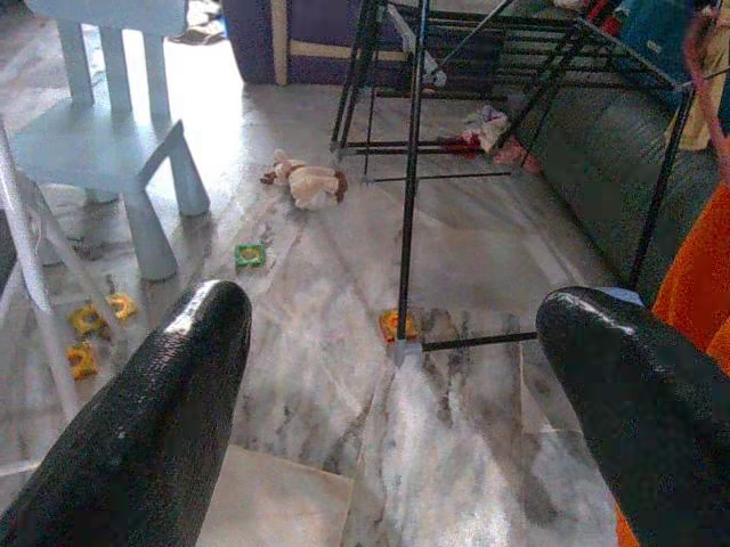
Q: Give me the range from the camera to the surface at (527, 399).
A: The depth is 37.2 inches.
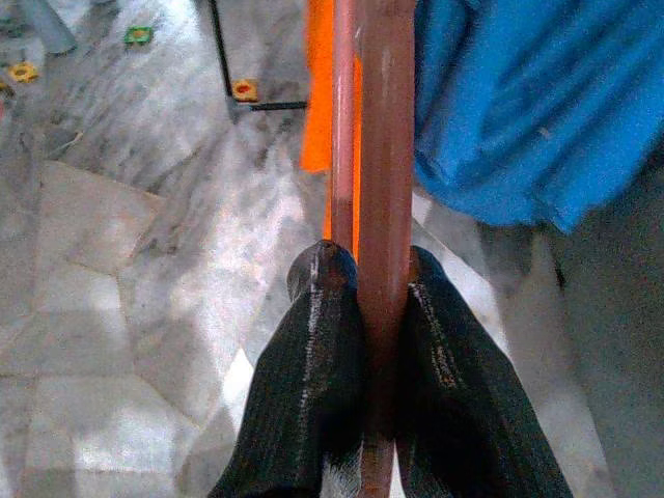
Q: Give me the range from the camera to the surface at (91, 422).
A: The depth is 27.8 inches.
